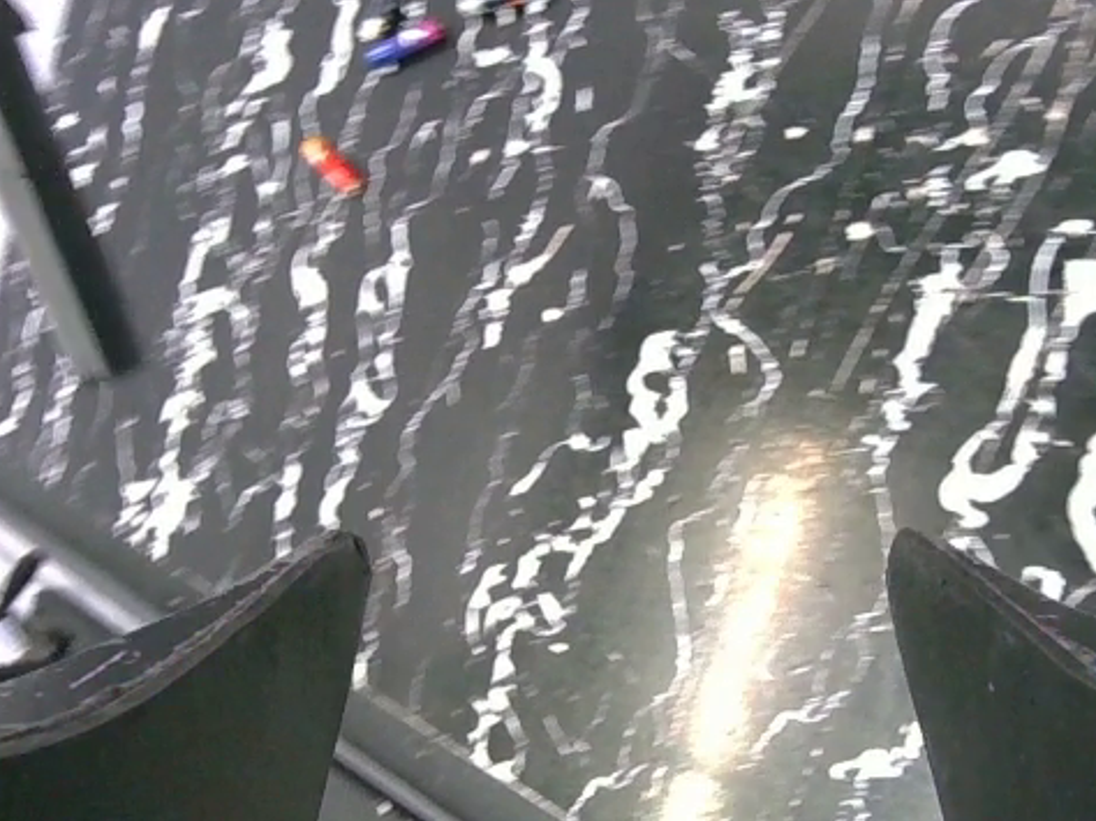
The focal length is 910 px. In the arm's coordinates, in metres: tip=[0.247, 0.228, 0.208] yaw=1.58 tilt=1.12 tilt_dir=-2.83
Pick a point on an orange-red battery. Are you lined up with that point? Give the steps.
Orange-red battery: at (320, 151)
Going straight down, the gripper lands at: (929, 566)
Error right in the picture ~ -0.287 m
Error up in the picture ~ 0.216 m
Picture right, in the arm's axes = (cos(yaw), sin(yaw)) = (cos(1.58), sin(1.58)) = (-0.009, 1.000)
Picture up, in the arm's axes = (-sin(yaw), cos(yaw)) = (-1.000, -0.009)
Move = error right * picture right + error up * picture up = -0.287 * (-0.009, 1.000) + 0.216 * (-1.000, -0.009) = (-0.213, -0.289) m
New position = tip + move = (0.247, 0.228) + (-0.213, -0.289) = (0.034, -0.061) m
Length of the move = sqrt((-0.213)**2 + (-0.289)**2) = 0.359 m
Lined up (within 0.02 m)? 0.359 >= 0.02, so no
